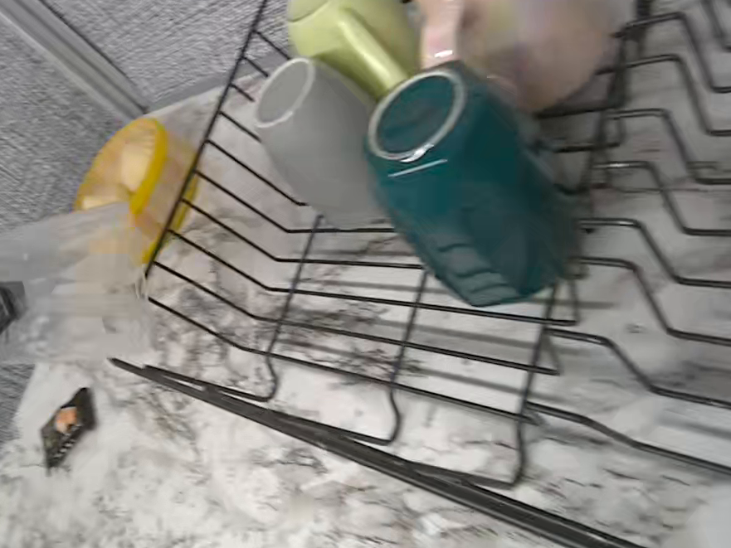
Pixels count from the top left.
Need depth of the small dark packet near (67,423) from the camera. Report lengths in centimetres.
55.1 centimetres
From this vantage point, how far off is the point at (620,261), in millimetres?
352 millimetres
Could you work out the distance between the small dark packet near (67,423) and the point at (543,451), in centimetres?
47.8 centimetres
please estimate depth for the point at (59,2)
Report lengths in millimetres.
684 millimetres
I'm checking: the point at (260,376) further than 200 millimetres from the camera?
yes
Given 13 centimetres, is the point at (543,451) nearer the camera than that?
no
